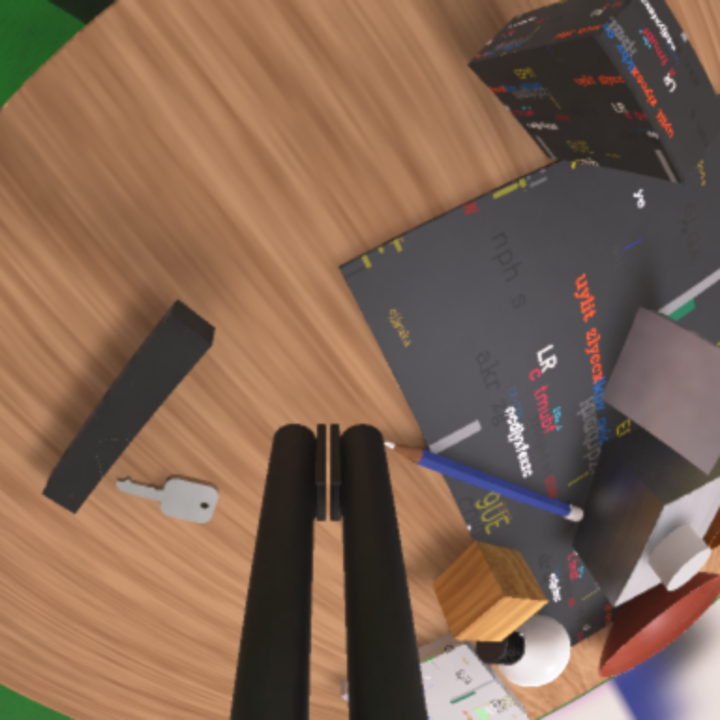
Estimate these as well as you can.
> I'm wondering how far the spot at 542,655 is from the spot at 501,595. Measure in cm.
11cm
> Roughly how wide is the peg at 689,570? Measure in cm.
3cm
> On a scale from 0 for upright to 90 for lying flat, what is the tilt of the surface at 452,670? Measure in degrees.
71 deg
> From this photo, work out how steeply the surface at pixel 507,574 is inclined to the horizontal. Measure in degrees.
90 deg
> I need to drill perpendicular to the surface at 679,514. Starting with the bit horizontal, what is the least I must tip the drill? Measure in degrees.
90 deg
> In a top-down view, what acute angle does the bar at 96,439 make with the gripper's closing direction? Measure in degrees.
46 deg
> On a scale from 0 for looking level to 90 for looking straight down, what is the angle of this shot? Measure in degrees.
60 deg
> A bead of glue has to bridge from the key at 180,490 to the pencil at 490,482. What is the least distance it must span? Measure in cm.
7cm
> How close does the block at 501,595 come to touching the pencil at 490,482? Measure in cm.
3cm
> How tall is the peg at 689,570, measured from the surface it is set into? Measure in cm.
2cm
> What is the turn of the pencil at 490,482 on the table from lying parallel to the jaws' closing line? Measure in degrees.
31 deg
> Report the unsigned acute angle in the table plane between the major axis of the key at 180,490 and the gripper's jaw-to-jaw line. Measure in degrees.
22 deg
